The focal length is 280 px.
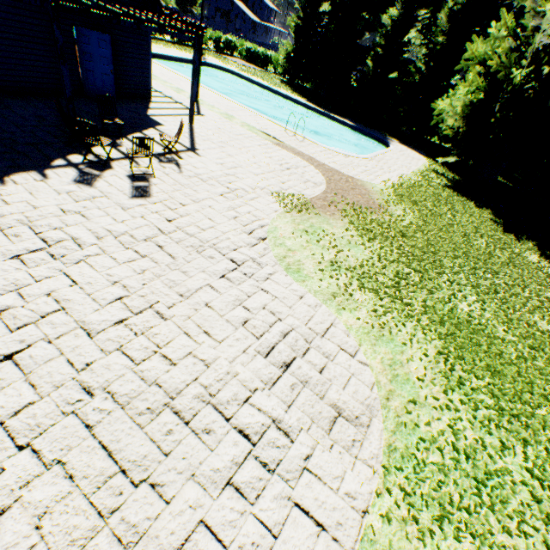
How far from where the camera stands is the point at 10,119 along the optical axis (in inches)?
322

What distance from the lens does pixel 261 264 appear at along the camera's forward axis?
252 inches

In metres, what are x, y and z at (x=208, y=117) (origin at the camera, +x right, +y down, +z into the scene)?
(-3.32, -7.85, 13.70)

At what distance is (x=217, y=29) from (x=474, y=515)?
83700 millimetres

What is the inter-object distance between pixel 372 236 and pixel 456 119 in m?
14.4

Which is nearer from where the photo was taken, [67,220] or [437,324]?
[67,220]

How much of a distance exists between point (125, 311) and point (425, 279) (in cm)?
750

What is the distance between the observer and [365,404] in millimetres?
4496

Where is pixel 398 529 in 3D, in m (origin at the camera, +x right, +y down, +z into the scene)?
(1.52, 3.13, 3.38)

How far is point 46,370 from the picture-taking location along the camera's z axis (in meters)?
3.59

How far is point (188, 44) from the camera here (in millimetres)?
31656

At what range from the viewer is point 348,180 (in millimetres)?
12547

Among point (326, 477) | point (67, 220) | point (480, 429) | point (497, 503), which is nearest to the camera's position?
point (326, 477)

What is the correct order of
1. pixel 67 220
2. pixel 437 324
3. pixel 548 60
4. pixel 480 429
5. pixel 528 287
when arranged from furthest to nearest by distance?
1. pixel 548 60
2. pixel 528 287
3. pixel 437 324
4. pixel 67 220
5. pixel 480 429

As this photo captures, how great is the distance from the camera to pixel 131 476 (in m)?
3.06

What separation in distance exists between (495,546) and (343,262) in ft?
18.2

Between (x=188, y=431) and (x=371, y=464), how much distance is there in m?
2.56

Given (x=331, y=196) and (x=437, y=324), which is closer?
(x=437, y=324)

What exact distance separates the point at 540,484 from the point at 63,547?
639 centimetres

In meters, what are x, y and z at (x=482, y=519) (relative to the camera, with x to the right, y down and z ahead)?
(2.74, 3.23, 3.63)

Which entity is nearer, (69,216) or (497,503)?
(497,503)

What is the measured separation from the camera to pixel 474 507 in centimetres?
377

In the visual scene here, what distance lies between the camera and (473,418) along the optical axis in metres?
4.88
